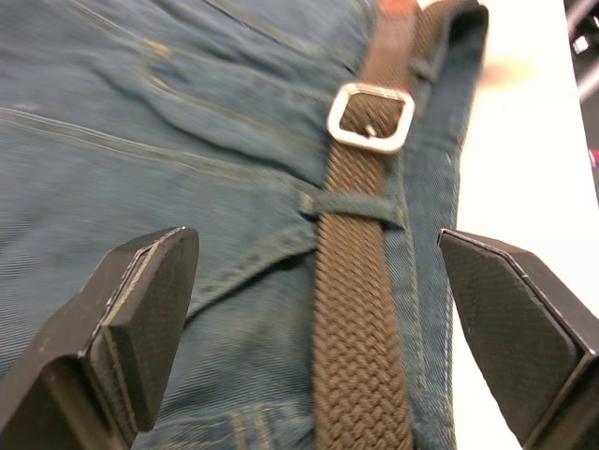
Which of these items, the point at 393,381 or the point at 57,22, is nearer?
the point at 393,381

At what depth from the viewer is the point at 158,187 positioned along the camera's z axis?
17.8 centimetres

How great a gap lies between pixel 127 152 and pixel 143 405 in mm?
151

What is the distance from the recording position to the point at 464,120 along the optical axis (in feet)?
0.748

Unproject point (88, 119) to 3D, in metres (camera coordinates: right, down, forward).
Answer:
(-0.113, -0.056, 0.199)

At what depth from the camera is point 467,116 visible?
0.760 ft

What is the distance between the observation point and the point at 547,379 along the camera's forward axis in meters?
0.062

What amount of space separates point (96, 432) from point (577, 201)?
264mm

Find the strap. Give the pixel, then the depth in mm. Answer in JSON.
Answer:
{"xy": [360, 310], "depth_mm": 144}

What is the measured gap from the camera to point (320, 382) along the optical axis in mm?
127

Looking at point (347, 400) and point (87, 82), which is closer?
point (347, 400)

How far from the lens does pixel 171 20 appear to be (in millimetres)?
248

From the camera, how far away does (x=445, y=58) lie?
0.254 m

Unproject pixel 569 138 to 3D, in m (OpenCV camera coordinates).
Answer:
(0.192, -0.060, 0.258)

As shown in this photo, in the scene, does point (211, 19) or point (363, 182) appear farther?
point (211, 19)

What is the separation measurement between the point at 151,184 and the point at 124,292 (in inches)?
4.95

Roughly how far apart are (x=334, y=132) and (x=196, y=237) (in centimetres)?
12.2

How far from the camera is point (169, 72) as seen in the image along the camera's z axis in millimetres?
223
